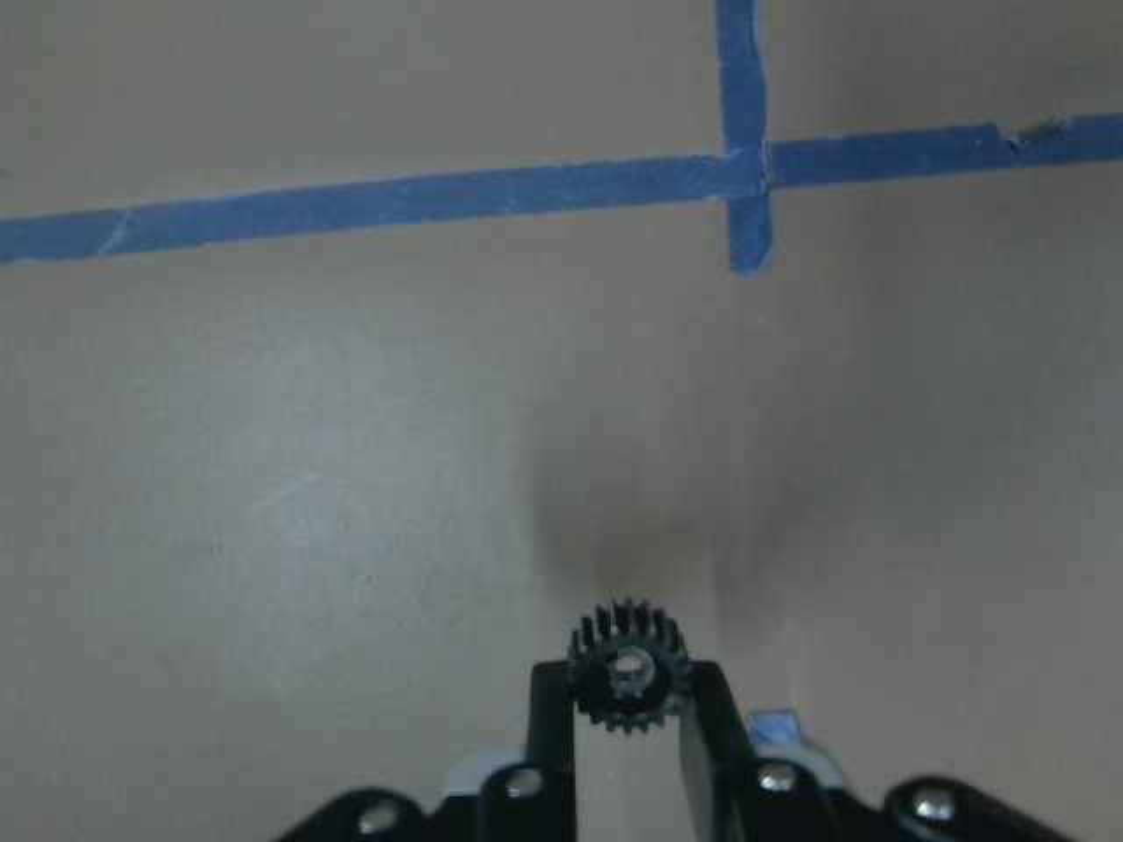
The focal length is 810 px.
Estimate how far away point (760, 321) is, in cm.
18.1
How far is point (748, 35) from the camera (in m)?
0.174
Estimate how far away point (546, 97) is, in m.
0.175
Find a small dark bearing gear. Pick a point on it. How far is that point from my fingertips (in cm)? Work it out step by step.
Where the fingertips would meet: pixel (626, 720), depth ≈ 16.0 cm
Small dark bearing gear: pixel (629, 662), depth ≈ 15.5 cm
Ahead = object depth − fingertip depth = 15.5 − 16.0 = -0.5 cm
Right of the fingertips ≈ 0.0 cm
Down from the fingertips ≈ -1.3 cm
Straight-line distance = √(ahead² + right² + down²) = √((-0.5)² + 0.0² + (-1.3)²) = 1.4 cm
